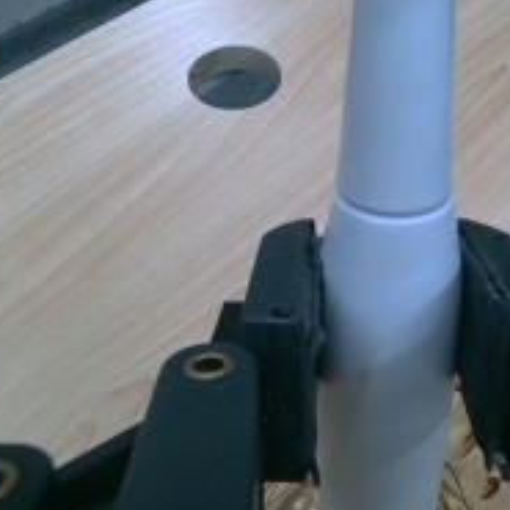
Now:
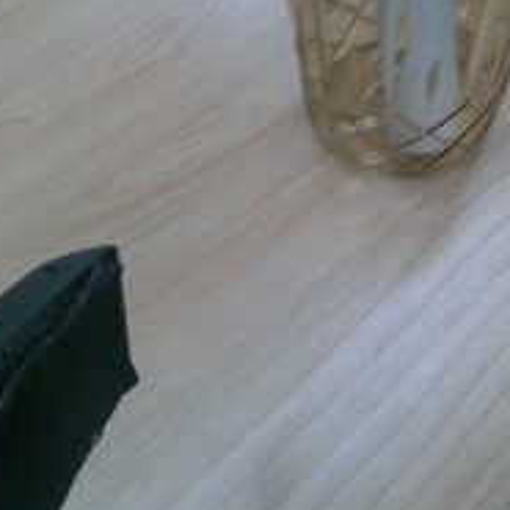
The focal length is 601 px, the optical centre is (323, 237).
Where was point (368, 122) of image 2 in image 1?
out of view
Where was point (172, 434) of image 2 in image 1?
out of view
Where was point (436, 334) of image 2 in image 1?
out of view
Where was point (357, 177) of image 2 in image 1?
out of view
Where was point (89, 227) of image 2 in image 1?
out of view
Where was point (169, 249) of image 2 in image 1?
out of view
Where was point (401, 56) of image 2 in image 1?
out of view
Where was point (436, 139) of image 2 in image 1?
out of view
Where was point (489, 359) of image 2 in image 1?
out of view
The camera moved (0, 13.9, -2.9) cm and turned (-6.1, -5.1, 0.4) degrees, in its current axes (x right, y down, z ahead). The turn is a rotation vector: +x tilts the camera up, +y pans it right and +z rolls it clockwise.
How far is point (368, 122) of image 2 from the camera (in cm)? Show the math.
Same point in image 1: out of view, so can't triangulate
Depth by eye ≈ 19.7 cm
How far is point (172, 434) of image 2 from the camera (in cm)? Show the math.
Same point in image 1: out of view, so can't triangulate
Depth by eye ≈ 17.8 cm
